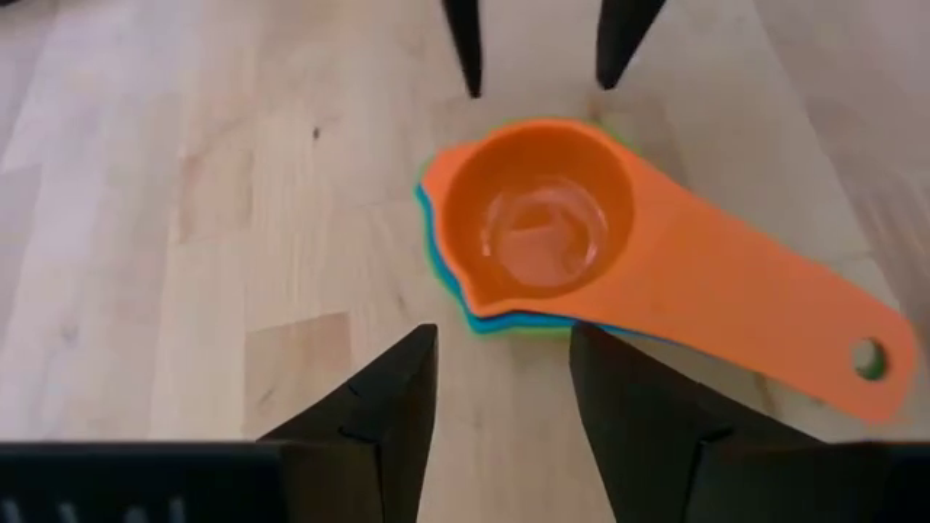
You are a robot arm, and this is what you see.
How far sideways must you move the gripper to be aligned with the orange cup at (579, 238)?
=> 2.6 cm to the right
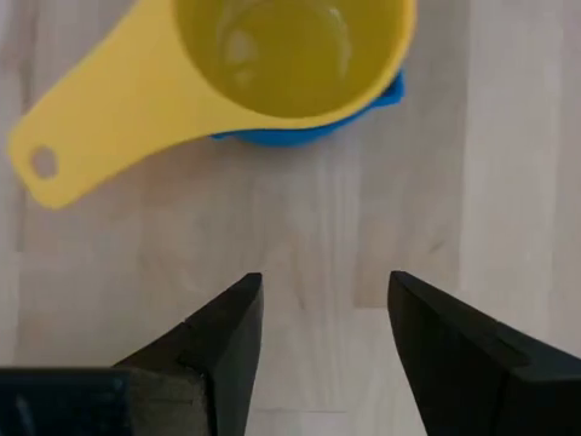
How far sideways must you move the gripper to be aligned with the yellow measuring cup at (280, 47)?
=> 1.3 cm to the left
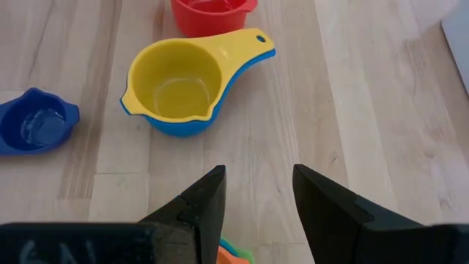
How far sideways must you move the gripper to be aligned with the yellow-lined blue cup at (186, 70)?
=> 5.8 cm to the left
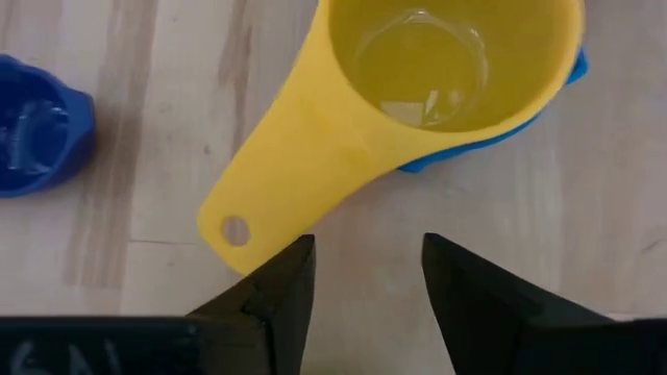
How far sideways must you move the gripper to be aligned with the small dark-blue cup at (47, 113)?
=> 13.6 cm to the left
